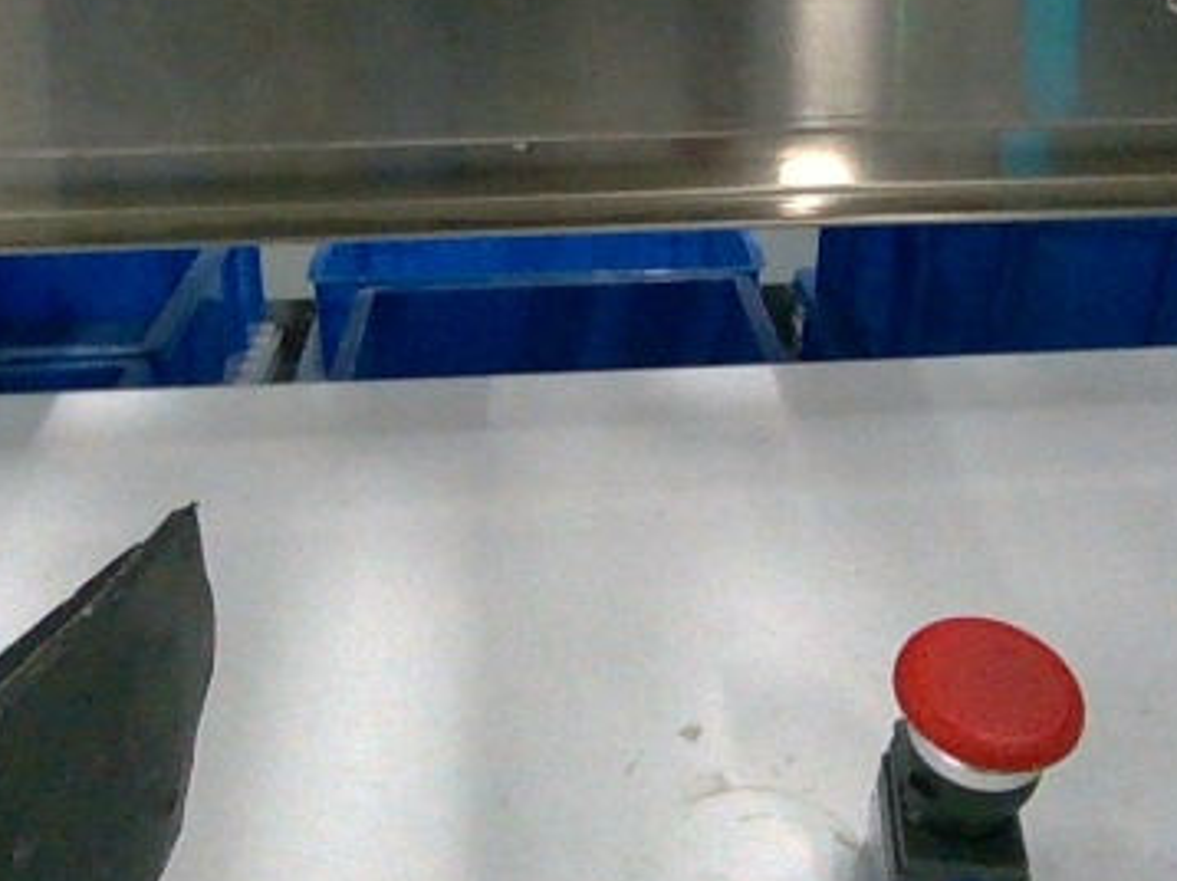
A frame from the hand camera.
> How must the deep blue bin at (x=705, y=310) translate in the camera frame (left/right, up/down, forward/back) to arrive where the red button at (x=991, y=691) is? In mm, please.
right 0, then down 67, then back 863
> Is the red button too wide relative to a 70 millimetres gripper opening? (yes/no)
No.
